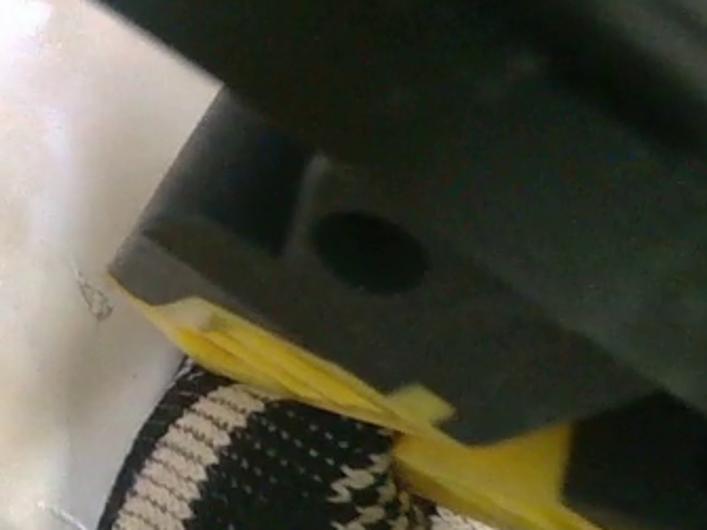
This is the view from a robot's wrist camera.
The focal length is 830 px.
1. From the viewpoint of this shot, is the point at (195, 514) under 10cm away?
yes
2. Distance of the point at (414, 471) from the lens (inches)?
roughly 3.2in
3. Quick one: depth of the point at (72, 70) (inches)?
roughly 4.8in
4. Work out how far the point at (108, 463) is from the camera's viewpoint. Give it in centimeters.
roughly 11.2cm
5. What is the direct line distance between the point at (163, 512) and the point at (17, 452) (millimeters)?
roughly 31mm
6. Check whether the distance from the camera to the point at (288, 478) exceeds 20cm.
no
